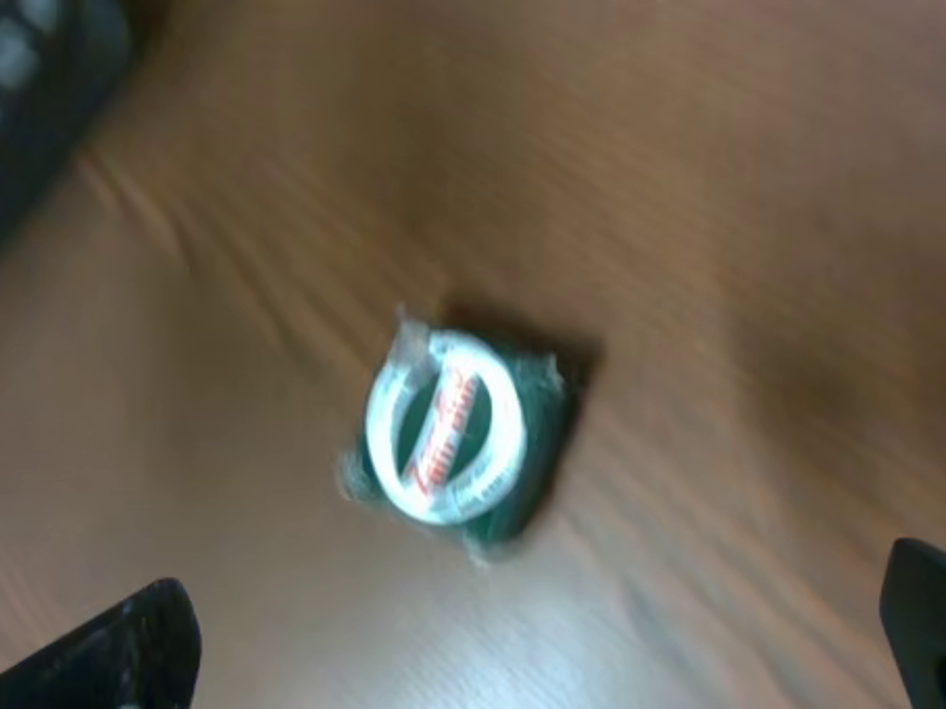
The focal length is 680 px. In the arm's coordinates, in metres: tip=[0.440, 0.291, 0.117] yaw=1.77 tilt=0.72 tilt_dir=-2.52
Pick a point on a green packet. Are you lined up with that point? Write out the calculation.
Green packet: pixel (469, 407)
Going straight down, the gripper lands at: (655, 567)
Gap right in the image ~ -0.052 m
Gap up in the image ~ 0.049 m
Image right, in the arm's axes = (cos(yaw), sin(yaw)) = (cos(1.77), sin(1.77)) = (-0.198, 0.980)
Image up, in the arm's axes = (-sin(yaw), cos(yaw)) = (-0.980, -0.198)
Move = gap right * image right + gap up * image up = -0.052 * (-0.198, 0.980) + 0.049 * (-0.980, -0.198) = (-0.038, -0.061) m
Goal = tip + move = (0.440, 0.291) + (-0.038, -0.061) = (0.402, 0.230) m
Distance to move = sqrt((-0.038)**2 + (-0.061)**2) = 0.072 m
Lined up (within 0.02 m)? 0.072 >= 0.02, so no
